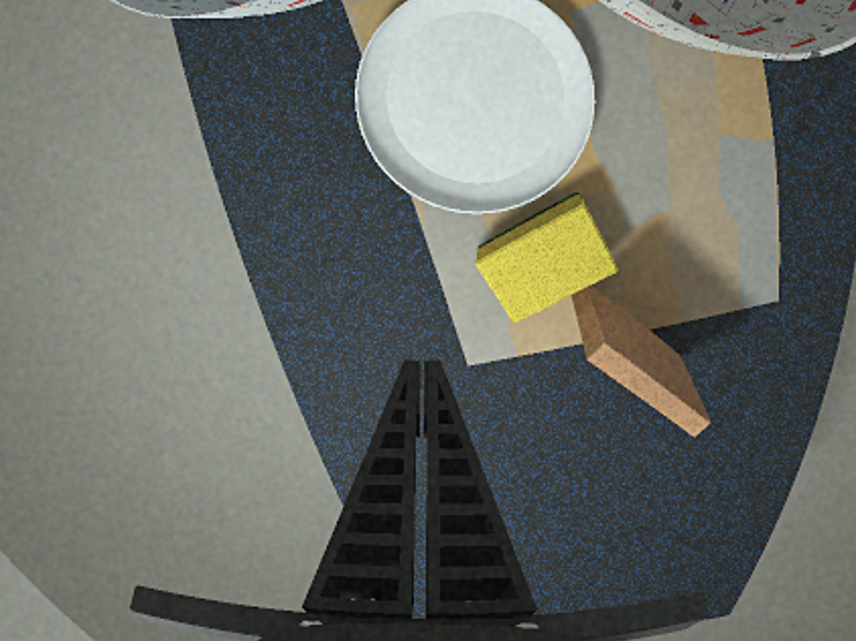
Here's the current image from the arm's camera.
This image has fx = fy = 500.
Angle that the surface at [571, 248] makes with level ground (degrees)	0°
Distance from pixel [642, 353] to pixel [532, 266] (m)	0.102 meters
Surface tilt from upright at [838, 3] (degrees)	7°
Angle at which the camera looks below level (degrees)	59°
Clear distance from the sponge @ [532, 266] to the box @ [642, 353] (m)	0.010 meters
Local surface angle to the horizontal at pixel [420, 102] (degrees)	0°
